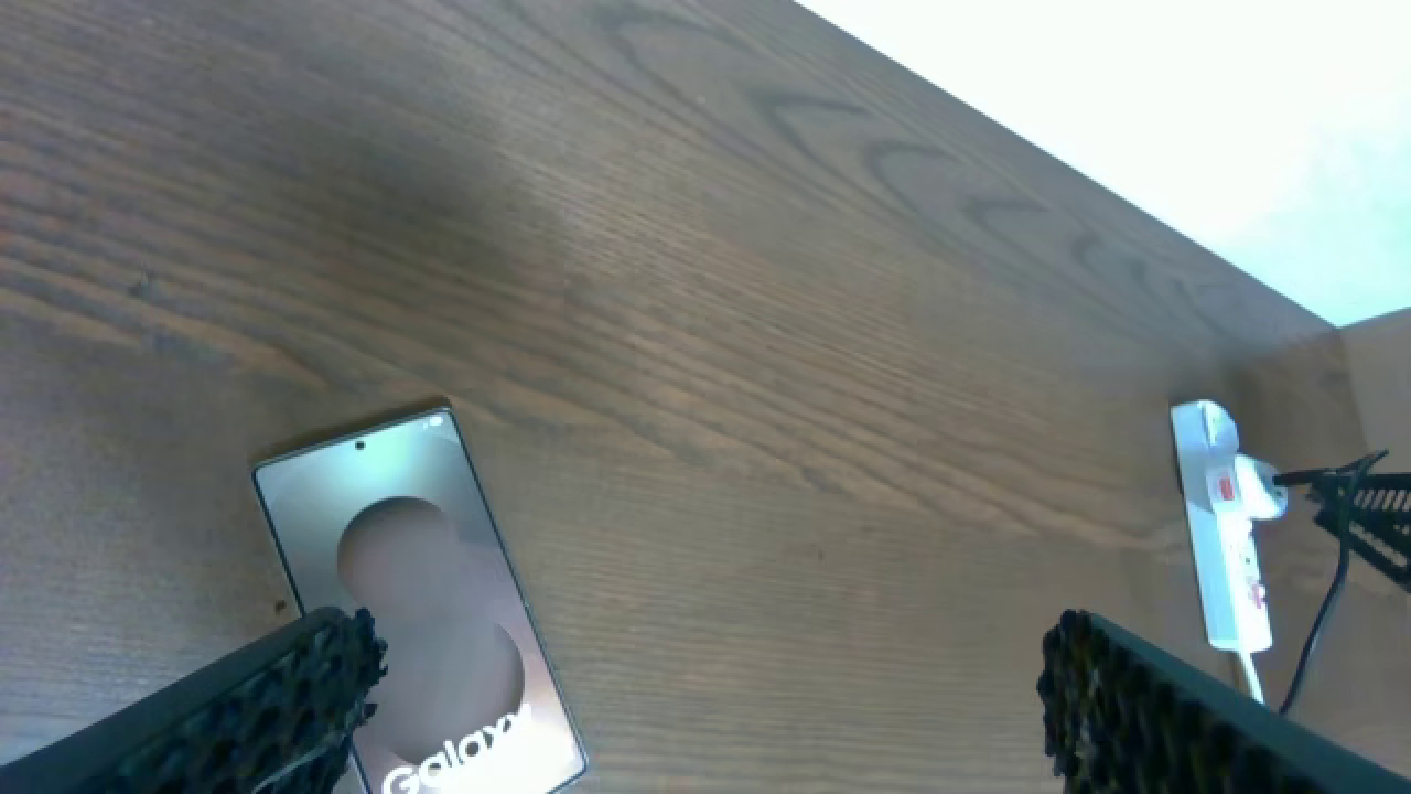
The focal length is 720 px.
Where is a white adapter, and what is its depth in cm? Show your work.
Pixel: (1231, 492)
Edges: (1220, 406), (1260, 648)
Size in the image = √((1260 - 1220)² + (648 - 406)²) = 245 px
Actual size ≈ 20.1 cm
Depth = focal length · actual size / size in the image = 720 · 20.1 / 245 = 59.1 cm
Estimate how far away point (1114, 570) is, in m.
0.533
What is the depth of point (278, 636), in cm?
8.2
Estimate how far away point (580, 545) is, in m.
0.327
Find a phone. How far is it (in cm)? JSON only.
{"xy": [384, 530], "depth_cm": 27.9}
